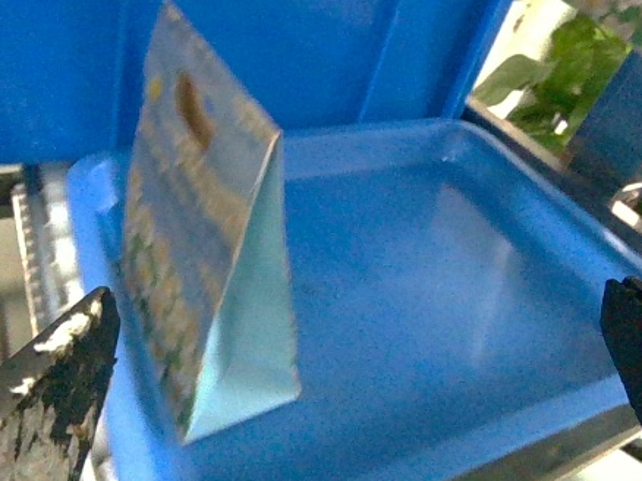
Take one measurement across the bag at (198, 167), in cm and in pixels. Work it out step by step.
True size: about 17.5 cm
Opposite edges: (188, 24), (219, 429)
Size in pixels = sqrt((219 - 188)^2 + (429 - 24)^2) = 406 px
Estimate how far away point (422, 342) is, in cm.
34.0
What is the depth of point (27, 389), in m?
0.07
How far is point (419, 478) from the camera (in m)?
0.23
